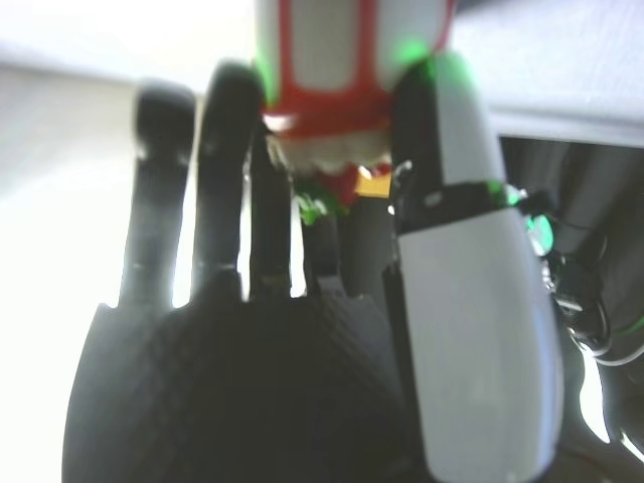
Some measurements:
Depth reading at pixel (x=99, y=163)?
49.6 cm

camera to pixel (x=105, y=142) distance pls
49.2 cm

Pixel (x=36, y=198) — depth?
44.9 cm

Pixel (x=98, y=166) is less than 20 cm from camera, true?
no

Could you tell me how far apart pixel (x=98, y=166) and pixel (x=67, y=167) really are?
4.0 cm

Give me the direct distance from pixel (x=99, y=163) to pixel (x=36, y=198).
9.6 cm

